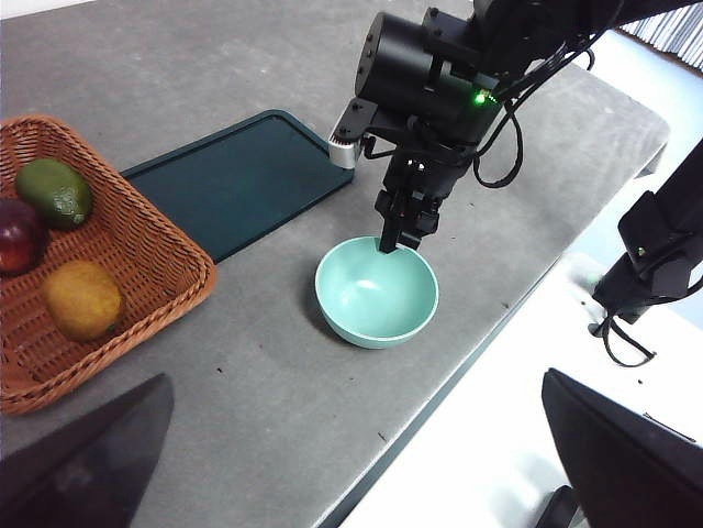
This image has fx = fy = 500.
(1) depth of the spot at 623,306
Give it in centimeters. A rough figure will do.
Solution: 57 cm
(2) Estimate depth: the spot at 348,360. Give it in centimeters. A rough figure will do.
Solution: 49 cm
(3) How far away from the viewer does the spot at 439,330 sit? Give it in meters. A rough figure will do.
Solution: 0.53 m
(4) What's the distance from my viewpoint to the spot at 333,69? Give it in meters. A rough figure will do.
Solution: 0.80 m
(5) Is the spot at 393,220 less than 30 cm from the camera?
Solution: no
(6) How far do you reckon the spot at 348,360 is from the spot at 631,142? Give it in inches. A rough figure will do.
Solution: 26 in
